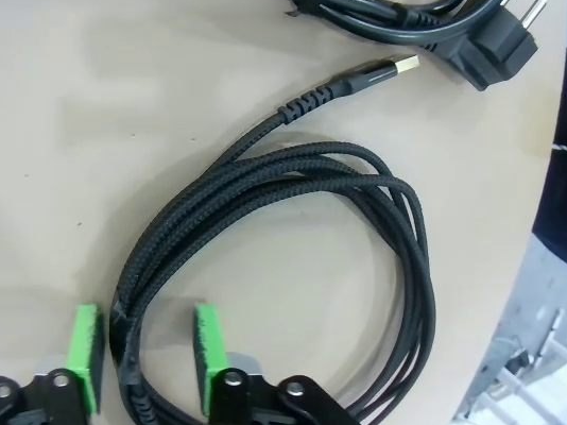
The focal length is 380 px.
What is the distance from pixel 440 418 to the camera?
25.4cm

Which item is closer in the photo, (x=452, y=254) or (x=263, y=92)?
(x=263, y=92)

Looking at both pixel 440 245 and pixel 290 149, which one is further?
pixel 440 245

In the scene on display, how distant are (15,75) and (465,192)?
197 millimetres

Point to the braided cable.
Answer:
[357, 167]

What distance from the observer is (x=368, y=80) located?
0.422 feet

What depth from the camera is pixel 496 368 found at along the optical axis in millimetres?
1199

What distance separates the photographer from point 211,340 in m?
0.115

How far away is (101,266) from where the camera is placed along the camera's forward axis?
129 millimetres

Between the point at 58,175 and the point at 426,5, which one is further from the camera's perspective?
the point at 426,5

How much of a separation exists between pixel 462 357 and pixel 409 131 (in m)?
0.168

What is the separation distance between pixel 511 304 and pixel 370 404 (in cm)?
196.9

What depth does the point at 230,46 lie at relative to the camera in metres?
0.120

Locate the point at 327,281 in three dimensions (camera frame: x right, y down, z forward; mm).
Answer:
(19, 30, 166)

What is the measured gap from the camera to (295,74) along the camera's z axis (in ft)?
0.430

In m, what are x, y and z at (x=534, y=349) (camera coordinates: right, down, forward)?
(1.691, 0.895, 2.090)

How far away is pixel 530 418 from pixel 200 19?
8.656ft

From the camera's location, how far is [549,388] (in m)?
2.155
